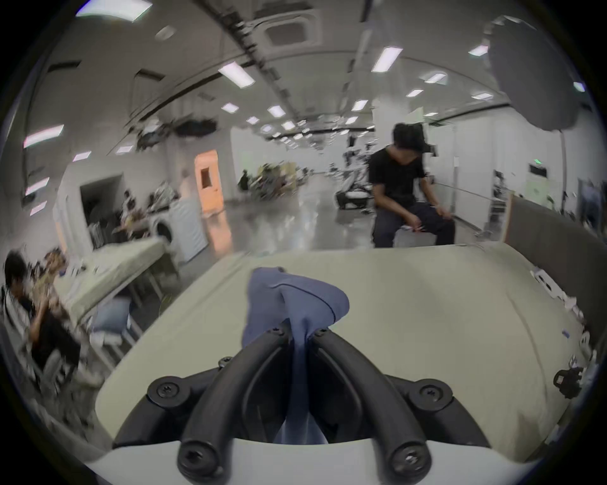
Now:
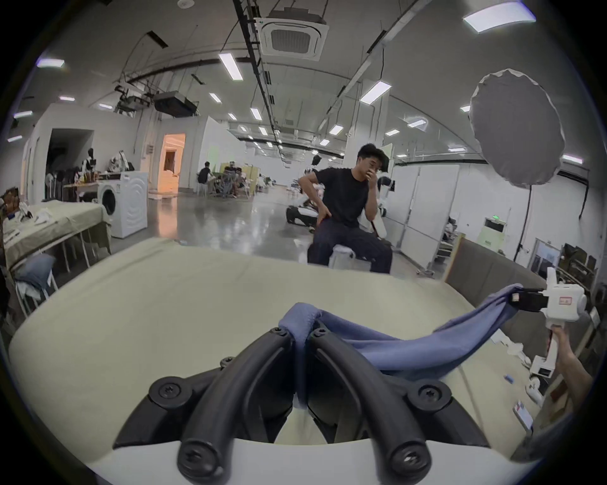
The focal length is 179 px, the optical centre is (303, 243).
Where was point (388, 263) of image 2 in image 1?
[452, 234]
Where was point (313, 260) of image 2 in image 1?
[379, 244]
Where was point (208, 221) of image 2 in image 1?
[260, 225]
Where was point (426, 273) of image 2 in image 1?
[484, 234]
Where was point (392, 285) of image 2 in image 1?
[458, 255]
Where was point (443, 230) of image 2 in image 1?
[492, 185]
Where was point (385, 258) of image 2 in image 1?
[448, 230]
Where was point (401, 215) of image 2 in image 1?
[448, 178]
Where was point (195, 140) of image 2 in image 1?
[225, 153]
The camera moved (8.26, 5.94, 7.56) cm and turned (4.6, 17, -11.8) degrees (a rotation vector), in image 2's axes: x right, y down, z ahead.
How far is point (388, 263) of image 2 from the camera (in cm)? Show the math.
Same point in image 1: (452, 234)
Lens distortion: too large to triangulate
Estimated depth ≈ 127.2 cm
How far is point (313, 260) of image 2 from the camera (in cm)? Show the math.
Same point in image 1: (379, 244)
Lens distortion: small
With the camera's turn undone = (379, 244) rotated by (-4.6, -17, 11.8) degrees = (319, 267)
Disparity in y = 267 - 260 = 7 px, too small to triangulate
Estimated depth ≈ 115.7 cm
